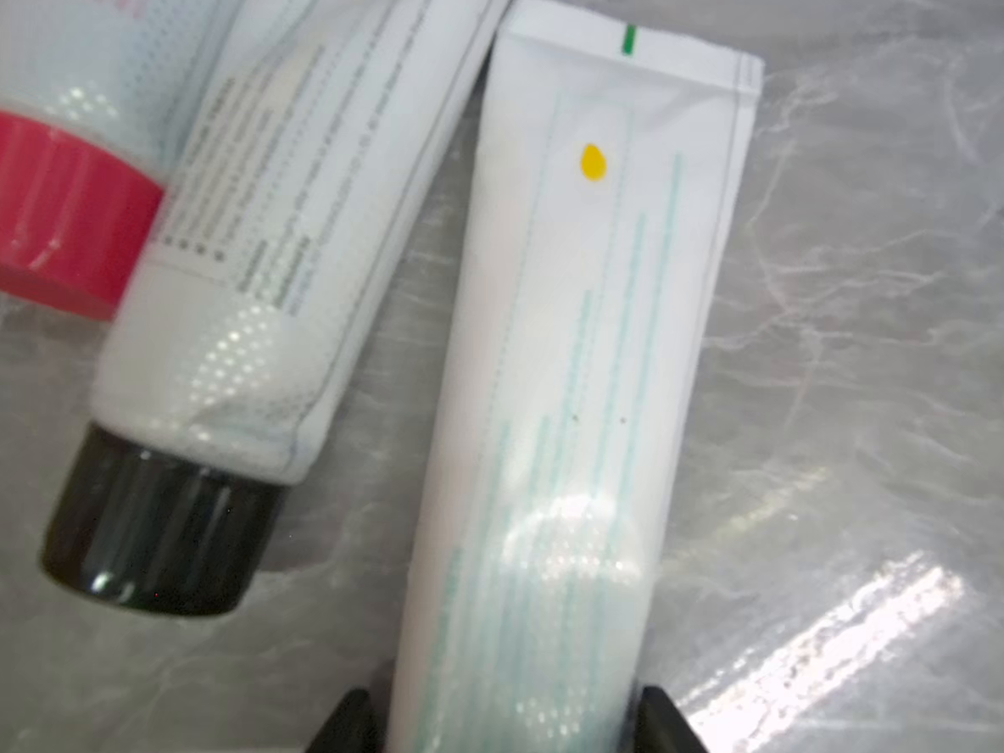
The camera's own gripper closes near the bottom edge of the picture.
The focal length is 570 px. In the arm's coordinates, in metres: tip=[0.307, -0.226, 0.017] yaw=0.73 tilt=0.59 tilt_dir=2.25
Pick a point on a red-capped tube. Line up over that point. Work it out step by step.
Red-capped tube: at (92, 13)
Where the gripper would land: (514, 719)
Error right in the image ≈ -0.060 m
Error up in the image ≈ 0.099 m
Image right, in the arm's axes = (cos(yaw), sin(yaw)) = (cos(0.73), sin(0.73)) = (0.745, 0.667)
Image up, in the arm's axes = (-sin(yaw), cos(yaw)) = (-0.667, 0.745)
Move = error right × image right + error up × image up = -0.060 × (0.745, 0.667) + 0.099 × (-0.667, 0.745) = (-0.111, 0.034) m
Target = tip + move = (0.307, -0.226) + (-0.111, 0.034) = (0.196, -0.192) m
Length of the move = √((-0.111)² + 0.034²) = 0.116 m
Already lined up (within 0.02 m)? 0.116 ≥ 0.02, so no
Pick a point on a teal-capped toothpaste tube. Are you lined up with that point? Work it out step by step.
Teal-capped toothpaste tube: at (549, 424)
Where the gripper would land: (514, 719)
Error right in the image ≈ 0.005 m
Error up in the image ≈ 0.046 m
Image right, in the arm's axes = (cos(yaw), sin(yaw)) = (cos(0.73), sin(0.73)) = (0.745, 0.667)
Image up, in the arm's axes = (-sin(yaw), cos(yaw)) = (-0.667, 0.745)
Move = error right × image right + error up × image up = 0.005 × (0.745, 0.667) + 0.046 × (-0.667, 0.745) = (-0.027, 0.038) m
Target = tip + move = (0.307, -0.226) + (-0.027, 0.038) = (0.280, -0.188) m
Length of the move = √((-0.027)² + 0.038²) = 0.047 m
Lined up (within 0.02 m)? 0.047 ≥ 0.02, so no
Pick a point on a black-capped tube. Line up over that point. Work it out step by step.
Black-capped tube: at (257, 203)
Where the gripper would land: (514, 719)
Error right in the image ≈ -0.037 m
Error up in the image ≈ 0.074 m
Image right, in the arm's axes = (cos(yaw), sin(yaw)) = (cos(0.73), sin(0.73)) = (0.745, 0.667)
Image up, in the arm's axes = (-sin(yaw), cos(yaw)) = (-0.667, 0.745)
Move = error right × image right + error up × image up = -0.037 × (0.745, 0.667) + 0.074 × (-0.667, 0.745) = (-0.077, 0.030) m
Target = tip + move = (0.307, -0.226) + (-0.077, 0.030) = (0.230, -0.196) m
Length of the move = √((-0.077)² + 0.030²) = 0.083 m
Already lined up (within 0.02 m)? 0.083 ≥ 0.02, so no
